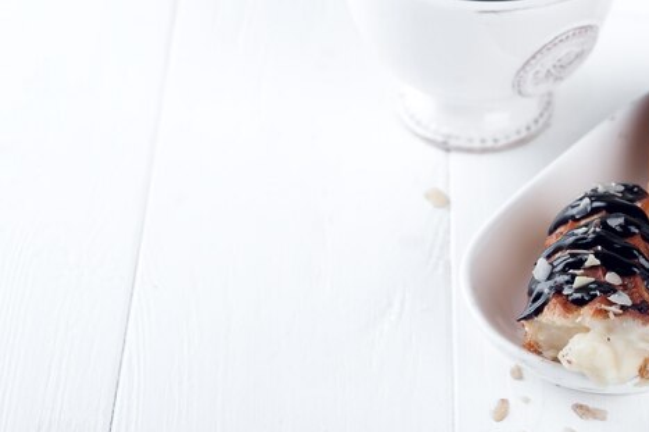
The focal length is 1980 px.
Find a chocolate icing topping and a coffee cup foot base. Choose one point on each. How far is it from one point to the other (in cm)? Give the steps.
Chocolate icing topping: at (599, 246), depth ≈ 61.6 cm
Coffee cup foot base: at (474, 121), depth ≈ 71.2 cm
Difference across the image ≈ 5.5 cm
Depth difference = 71.2 − 61.6 = 9.6 cm
Straight-line distance = √(difference across the image² + depth difference²) = √(5.5² + 9.6²) = 11.1 cm
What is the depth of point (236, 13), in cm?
77.6
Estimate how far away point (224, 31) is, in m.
0.77
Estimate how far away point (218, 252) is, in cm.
67.3
